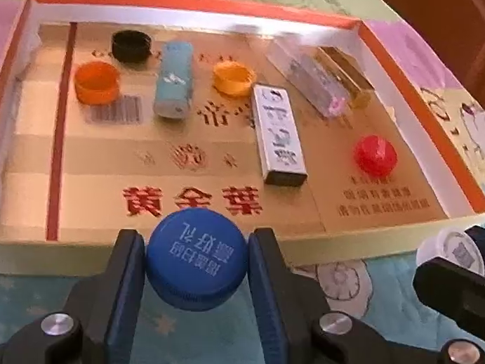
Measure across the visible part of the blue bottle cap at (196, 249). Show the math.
Real size ~ 3.0 cm
Edges: (196, 207), (196, 311)
Size in pixels = 311 - 207 = 104 px
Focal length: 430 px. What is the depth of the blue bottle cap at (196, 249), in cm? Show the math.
Depth = focal length * real size / size in pixels = 430 * 3.0 / 104 = 12.4 cm
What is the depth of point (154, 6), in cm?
34.4
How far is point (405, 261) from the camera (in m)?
0.227
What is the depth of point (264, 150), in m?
0.255
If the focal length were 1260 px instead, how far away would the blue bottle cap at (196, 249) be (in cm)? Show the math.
Depth = focal length * real size / size in pixels = 1260 * 3.0 / 104 = 36.3 cm
